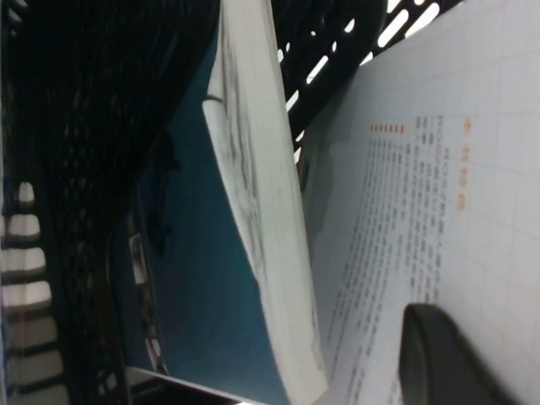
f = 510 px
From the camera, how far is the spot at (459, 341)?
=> Approximately 93 mm
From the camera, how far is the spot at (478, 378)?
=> Approximately 79 mm
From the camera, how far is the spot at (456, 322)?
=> Approximately 103 mm
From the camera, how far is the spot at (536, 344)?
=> Approximately 80 mm
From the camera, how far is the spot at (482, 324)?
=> Approximately 94 mm
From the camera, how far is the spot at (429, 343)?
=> Approximately 90 mm
